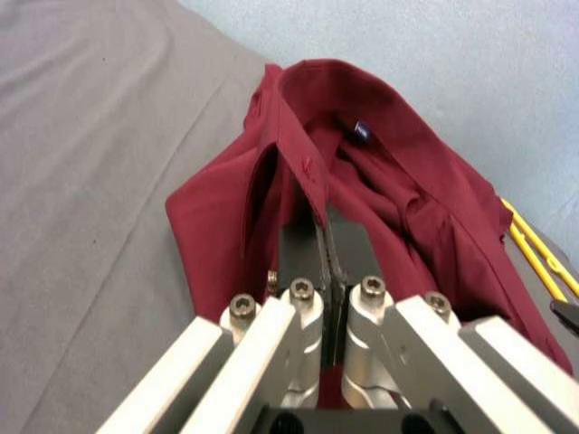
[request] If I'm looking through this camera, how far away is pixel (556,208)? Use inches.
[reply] 25.0 inches
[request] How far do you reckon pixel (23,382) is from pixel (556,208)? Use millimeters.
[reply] 883 millimeters
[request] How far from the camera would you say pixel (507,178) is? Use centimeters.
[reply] 63.0 centimeters
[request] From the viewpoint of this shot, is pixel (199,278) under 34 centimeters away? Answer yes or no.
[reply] Yes
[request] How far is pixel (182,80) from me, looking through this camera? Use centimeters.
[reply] 33.7 centimeters
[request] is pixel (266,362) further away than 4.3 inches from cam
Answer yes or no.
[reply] No
